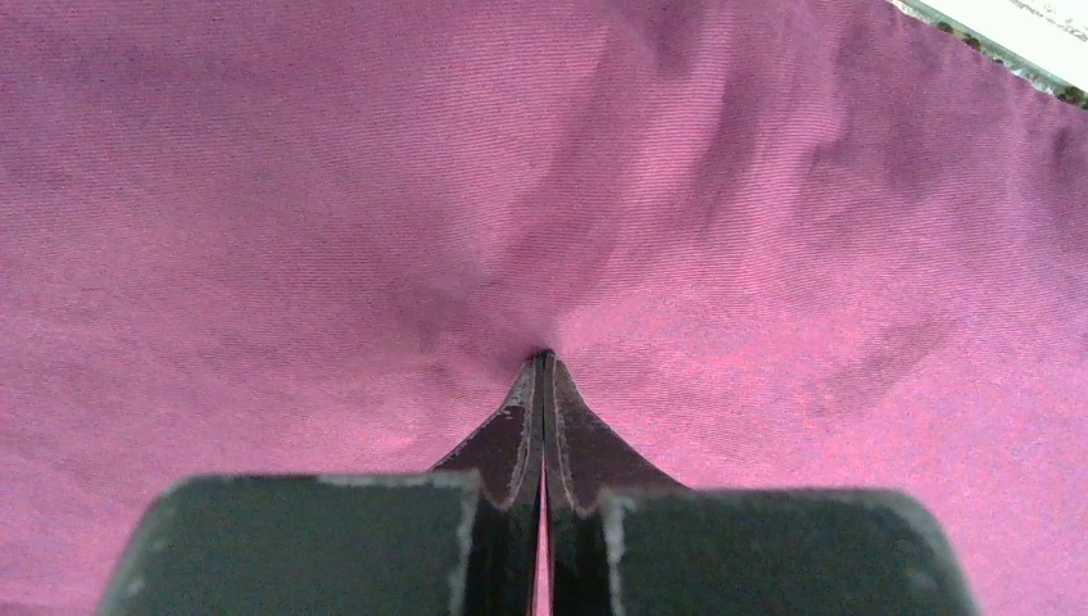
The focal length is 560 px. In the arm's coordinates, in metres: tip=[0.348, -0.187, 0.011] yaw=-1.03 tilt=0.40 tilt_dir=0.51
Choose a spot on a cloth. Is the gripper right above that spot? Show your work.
Cloth: pixel (734, 195)
Where the gripper would land: (542, 369)
Error right in the picture: about 0.045 m
Error up in the picture: about 0.048 m
Picture right, in the arm's axes = (cos(yaw), sin(yaw)) = (cos(-1.03), sin(-1.03)) = (0.515, -0.857)
Picture up, in the arm's axes = (-sin(yaw), cos(yaw)) = (0.857, 0.515)
Move = error right * picture right + error up * picture up = 0.045 * (0.515, -0.857) + 0.048 * (0.857, 0.515) = (0.064, -0.014) m
New position = tip + move = (0.348, -0.187) + (0.064, -0.014) = (0.412, -0.201) m
Distance to move = sqrt(0.064^2 + (-0.014)^2) = 0.066 m
Lined up (within 0.02 m)? 0.066 >= 0.02, so no
